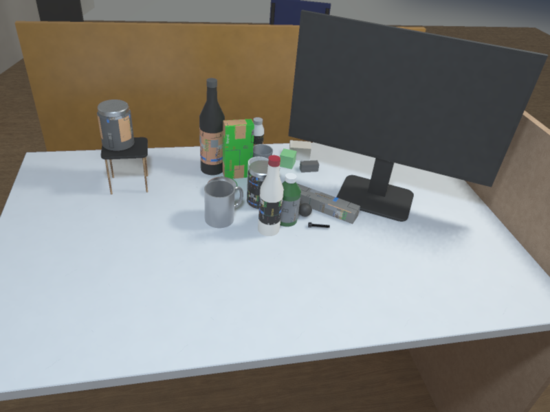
What distance is the box at [237, 147] from the camera at? Round it.
Answer:
1.4 metres
So how far away from us is the monitor at [407, 103] in this picture? Round it.
Answer:
1.3 metres
Range to the bottle at [271, 199]? Round it.
Answer:
1.2 metres
